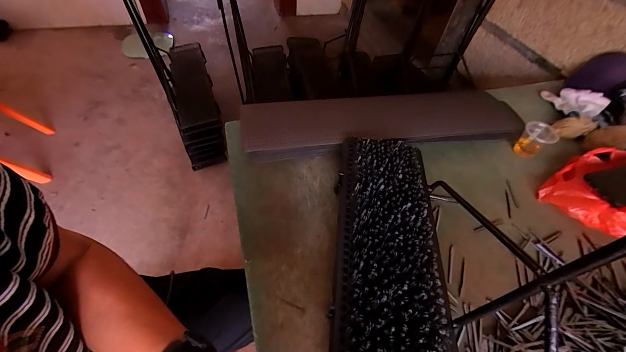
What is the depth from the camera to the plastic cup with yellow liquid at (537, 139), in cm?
64.4
